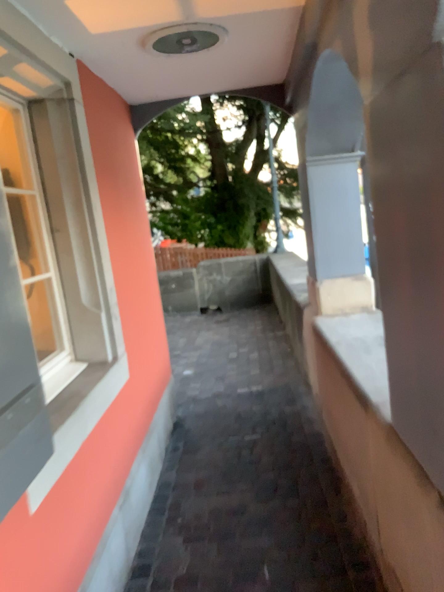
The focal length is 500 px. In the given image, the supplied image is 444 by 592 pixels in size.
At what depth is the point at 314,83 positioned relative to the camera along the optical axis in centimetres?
238

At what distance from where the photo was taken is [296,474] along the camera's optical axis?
2.65m

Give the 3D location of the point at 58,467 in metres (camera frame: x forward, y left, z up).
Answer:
(1.54, 0.50, -0.55)

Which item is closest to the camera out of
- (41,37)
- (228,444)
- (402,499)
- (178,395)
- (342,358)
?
(402,499)

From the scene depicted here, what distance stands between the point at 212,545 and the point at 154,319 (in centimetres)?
157

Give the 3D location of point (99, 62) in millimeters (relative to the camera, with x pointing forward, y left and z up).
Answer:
(2375, 579, 1082)

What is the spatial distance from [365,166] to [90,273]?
135 cm

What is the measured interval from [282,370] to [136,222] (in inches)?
86.1

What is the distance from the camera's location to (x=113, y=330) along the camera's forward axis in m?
2.42

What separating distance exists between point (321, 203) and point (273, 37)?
1.02 meters

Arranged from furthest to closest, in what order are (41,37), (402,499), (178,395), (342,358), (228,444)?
1. (178,395)
2. (228,444)
3. (342,358)
4. (41,37)
5. (402,499)

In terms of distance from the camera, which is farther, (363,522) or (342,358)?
(342,358)

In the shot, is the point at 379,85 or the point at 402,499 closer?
the point at 379,85

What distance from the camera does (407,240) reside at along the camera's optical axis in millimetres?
1153

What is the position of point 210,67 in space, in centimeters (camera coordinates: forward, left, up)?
(263, 6, 117)

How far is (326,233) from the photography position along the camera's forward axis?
302 cm

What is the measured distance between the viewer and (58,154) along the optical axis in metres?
2.19

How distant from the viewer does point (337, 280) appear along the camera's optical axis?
121 inches

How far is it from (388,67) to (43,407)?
128cm

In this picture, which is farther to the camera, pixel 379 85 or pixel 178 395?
pixel 178 395

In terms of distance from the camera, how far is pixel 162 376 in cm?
344

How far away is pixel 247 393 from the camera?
392cm

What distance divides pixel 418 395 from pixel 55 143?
5.87 feet
